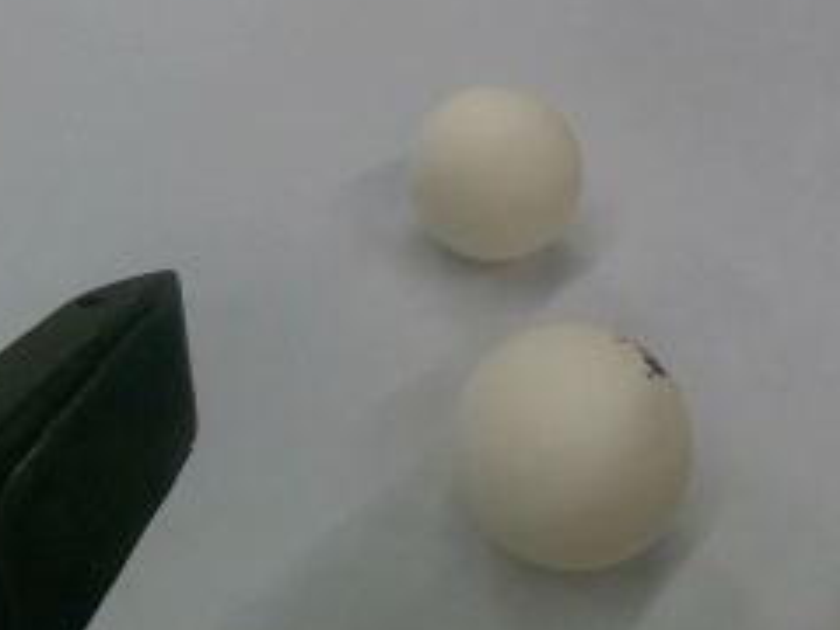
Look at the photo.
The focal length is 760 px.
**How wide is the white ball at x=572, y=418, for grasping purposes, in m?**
0.035 m

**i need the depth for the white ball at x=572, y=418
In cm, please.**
10.9 cm

